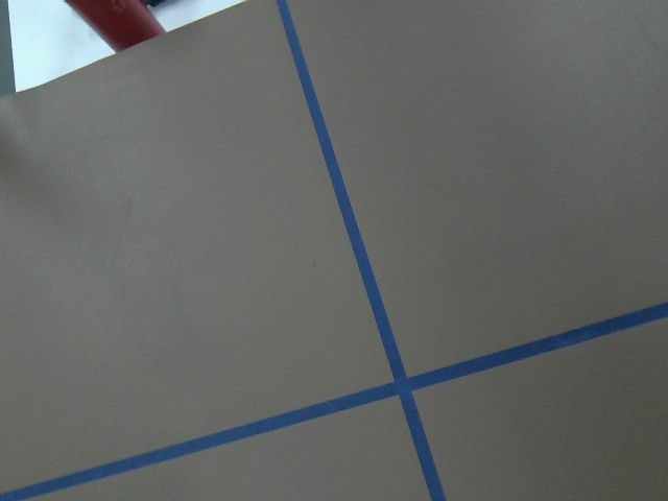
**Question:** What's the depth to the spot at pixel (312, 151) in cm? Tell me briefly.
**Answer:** The camera is 42.6 cm from the spot at pixel (312, 151).

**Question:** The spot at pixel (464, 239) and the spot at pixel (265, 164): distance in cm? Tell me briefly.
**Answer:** 18.5 cm or so.

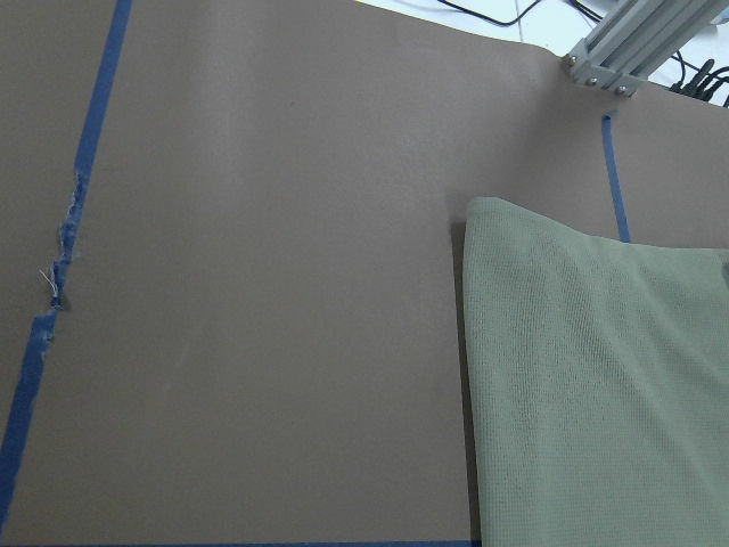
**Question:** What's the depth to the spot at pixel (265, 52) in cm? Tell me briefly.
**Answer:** The camera is 38.5 cm from the spot at pixel (265, 52).

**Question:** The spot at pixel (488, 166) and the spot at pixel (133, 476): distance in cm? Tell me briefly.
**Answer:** 31.7 cm or so.

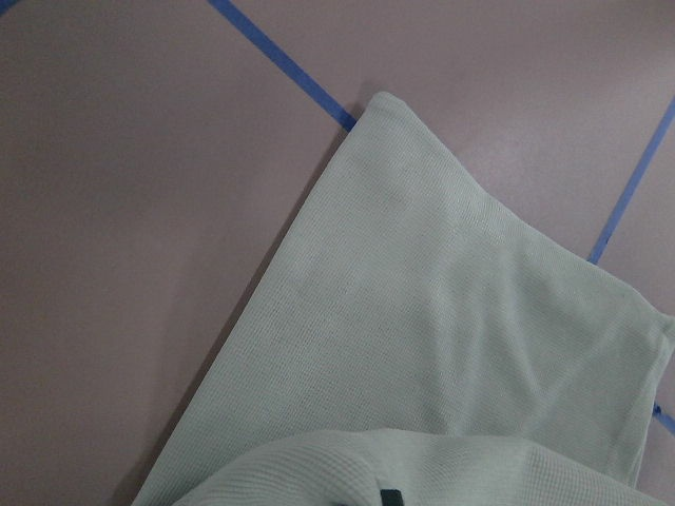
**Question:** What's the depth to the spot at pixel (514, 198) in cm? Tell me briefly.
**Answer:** The camera is 36.5 cm from the spot at pixel (514, 198).

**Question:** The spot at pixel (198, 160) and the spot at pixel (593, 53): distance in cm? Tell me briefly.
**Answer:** 33.3 cm or so.

